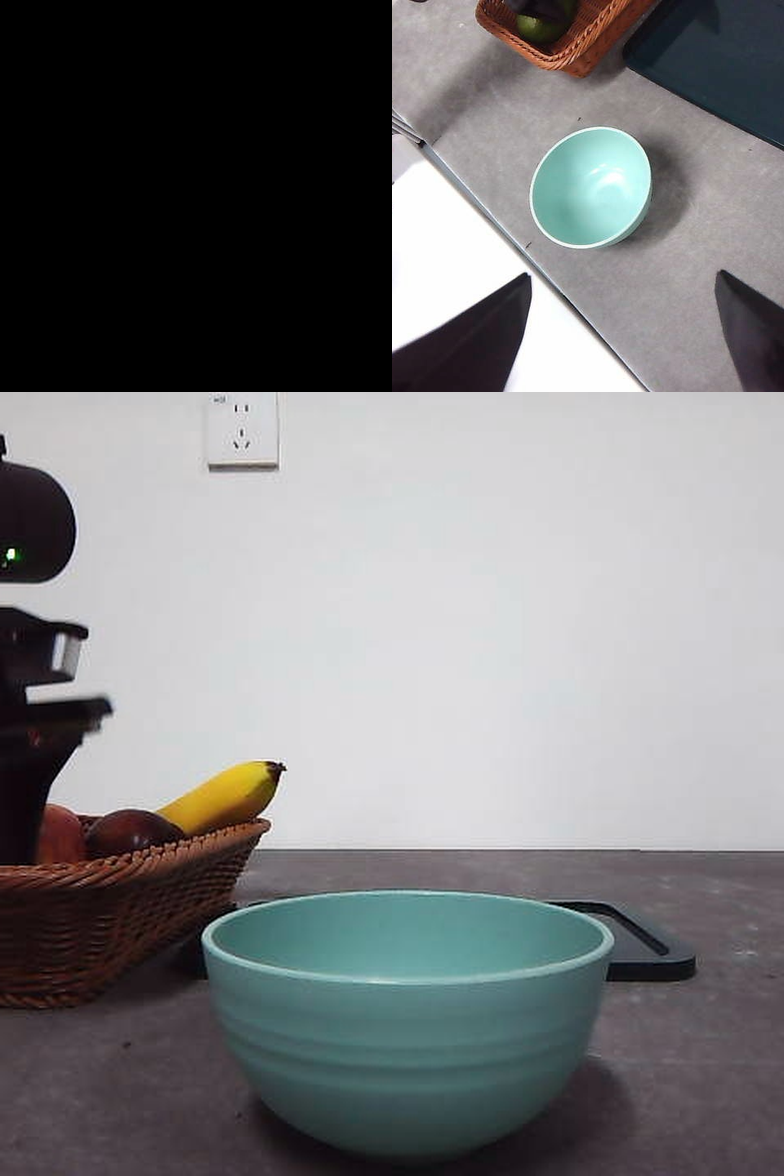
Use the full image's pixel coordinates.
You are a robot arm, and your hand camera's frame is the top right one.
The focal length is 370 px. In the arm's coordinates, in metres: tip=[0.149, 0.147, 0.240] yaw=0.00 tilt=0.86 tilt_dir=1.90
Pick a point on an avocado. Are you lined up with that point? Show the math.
Avocado: at (541, 28)
Spot straight below the gripper: (712, 335)
Error right in the image ≈ -0.170 m
Error up in the image ≈ 0.356 m
Image right, in the arm's axes = (cos(yaw), sin(yaw)) = (cos(0.00), sin(0.00)) = (1.000, 0.000)
Image up, in the arm's axes = (-sin(yaw), cos(yaw)) = (0.000, 1.000)
Move = error right * image right + error up * image up = -0.170 * (1.000, 0.000) + 0.356 * (0.000, 1.000) = (-0.170, 0.356) m
Goal = tip + move = (0.149, 0.147) + (-0.170, 0.356) = (-0.021, 0.503) m
Length of the move = sqrt((-0.170)^2 + 0.356^2) = 0.395 m
Lined up (within 0.02 m)? 0.395 >= 0.02, so no
